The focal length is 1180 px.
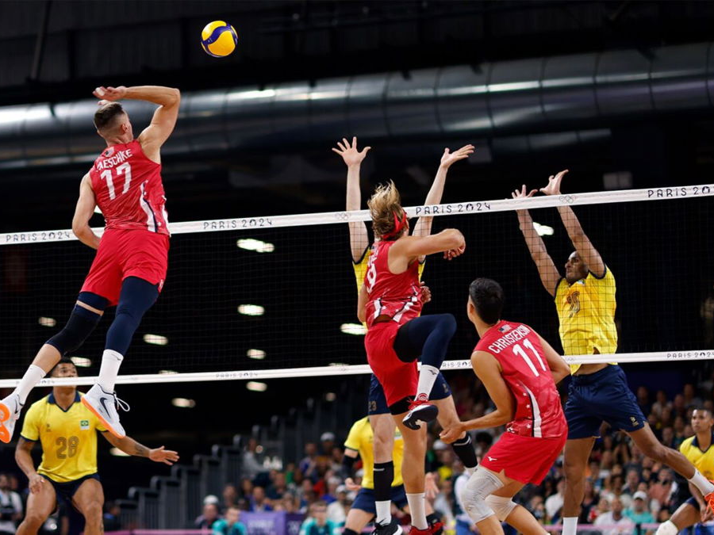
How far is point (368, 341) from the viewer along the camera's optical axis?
996 cm

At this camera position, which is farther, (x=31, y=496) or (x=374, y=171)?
(x=374, y=171)

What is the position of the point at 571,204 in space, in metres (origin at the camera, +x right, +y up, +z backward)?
(2.14, 0.63, -11.85)

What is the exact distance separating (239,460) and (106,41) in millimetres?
10823

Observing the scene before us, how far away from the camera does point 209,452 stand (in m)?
42.2

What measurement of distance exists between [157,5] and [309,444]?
10.6 meters

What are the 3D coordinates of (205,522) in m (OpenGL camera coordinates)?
(-2.85, -4.82, -22.25)

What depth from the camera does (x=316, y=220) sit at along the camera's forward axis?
12306 mm

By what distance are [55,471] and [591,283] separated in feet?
19.5

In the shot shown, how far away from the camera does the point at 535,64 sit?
2098cm

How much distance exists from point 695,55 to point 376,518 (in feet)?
39.1

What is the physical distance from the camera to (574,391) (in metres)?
11.7

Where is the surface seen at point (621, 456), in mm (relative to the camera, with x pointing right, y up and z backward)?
(4988, -3561, -22435)

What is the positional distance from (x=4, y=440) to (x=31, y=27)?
18700mm

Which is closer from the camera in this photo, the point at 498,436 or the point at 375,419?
the point at 375,419

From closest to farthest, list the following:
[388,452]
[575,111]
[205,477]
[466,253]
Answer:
[388,452] → [575,111] → [466,253] → [205,477]

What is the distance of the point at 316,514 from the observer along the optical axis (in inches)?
815

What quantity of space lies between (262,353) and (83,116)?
43.3 feet

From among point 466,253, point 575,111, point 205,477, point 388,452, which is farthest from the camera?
point 205,477

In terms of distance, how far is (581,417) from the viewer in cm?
1163

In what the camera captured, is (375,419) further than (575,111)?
No

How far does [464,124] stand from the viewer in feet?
69.2

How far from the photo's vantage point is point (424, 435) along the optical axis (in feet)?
34.2
